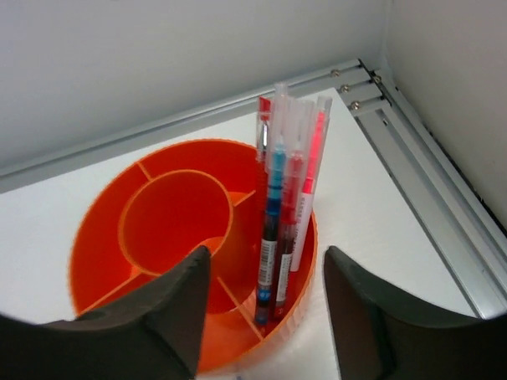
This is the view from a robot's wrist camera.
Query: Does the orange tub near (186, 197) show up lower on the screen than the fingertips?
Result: no
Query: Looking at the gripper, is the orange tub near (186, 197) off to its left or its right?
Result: left
